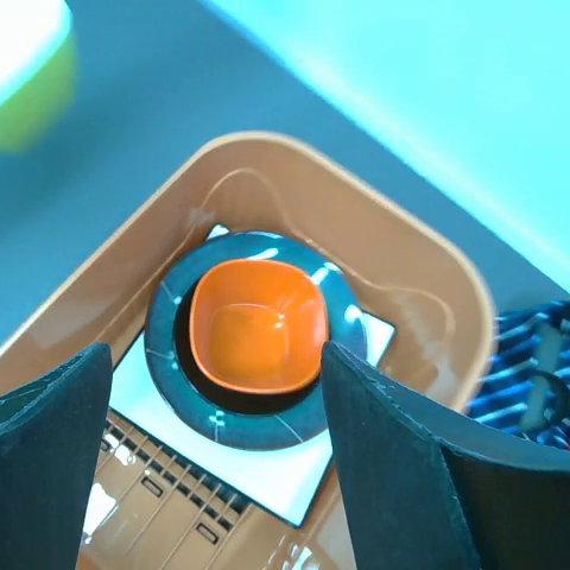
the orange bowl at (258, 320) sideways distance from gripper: 3.4 cm right.
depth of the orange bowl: 45.4 cm.
